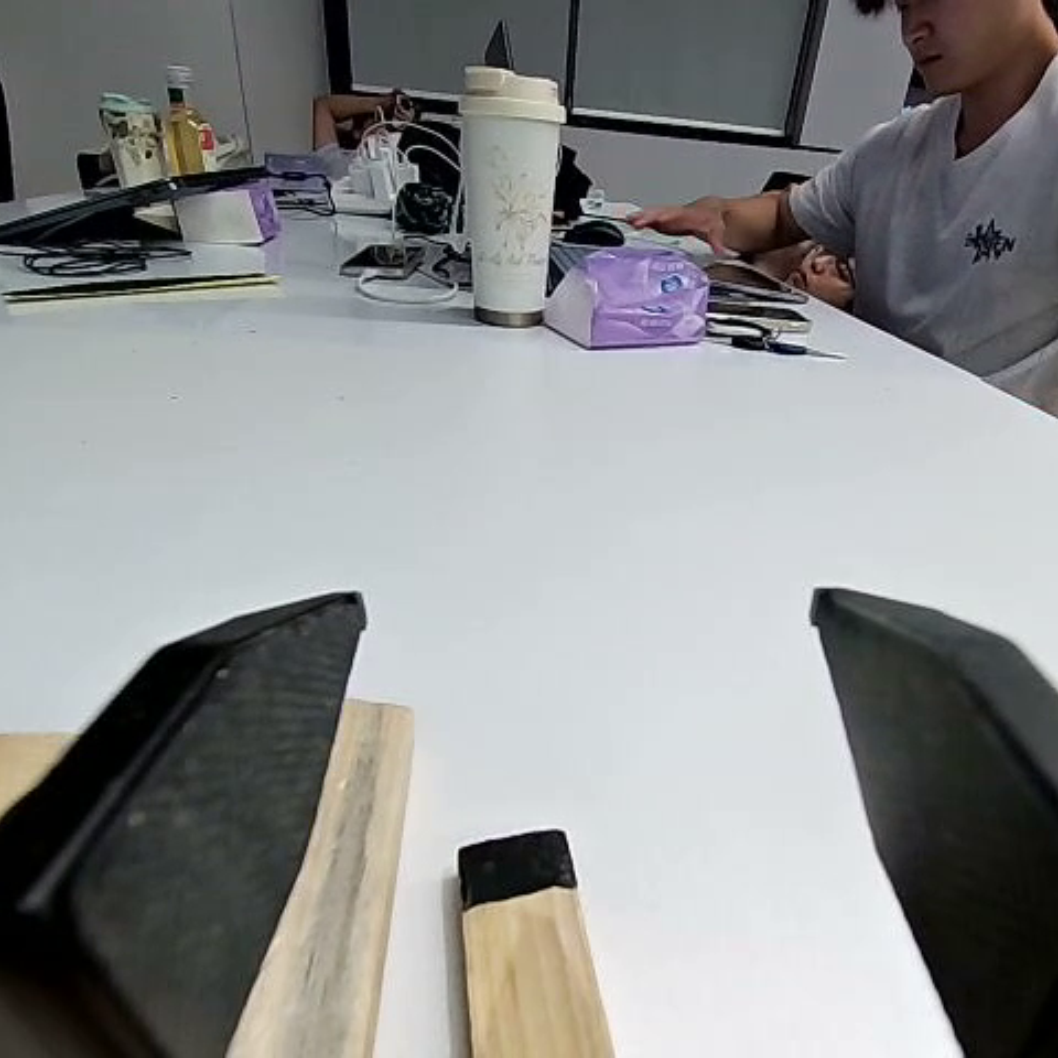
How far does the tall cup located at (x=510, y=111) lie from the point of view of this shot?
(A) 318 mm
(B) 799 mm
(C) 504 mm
(C) 504 mm
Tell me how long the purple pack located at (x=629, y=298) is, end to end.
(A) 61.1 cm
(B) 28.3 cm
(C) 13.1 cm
(C) 13.1 cm
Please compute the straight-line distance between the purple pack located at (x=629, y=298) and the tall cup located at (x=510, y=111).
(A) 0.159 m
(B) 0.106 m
(A) 0.159 m
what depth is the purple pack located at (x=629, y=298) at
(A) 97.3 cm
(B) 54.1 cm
(B) 54.1 cm
